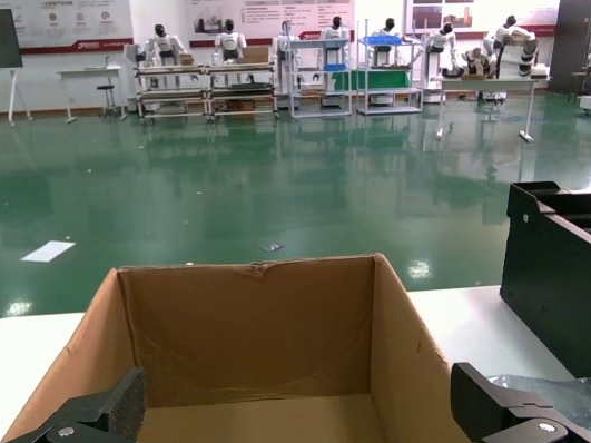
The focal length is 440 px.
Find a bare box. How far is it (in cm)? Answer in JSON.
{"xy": [254, 342], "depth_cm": 41.4}
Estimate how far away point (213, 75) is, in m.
6.261
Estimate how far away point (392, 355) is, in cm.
35.6
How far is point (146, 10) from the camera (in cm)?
633.3
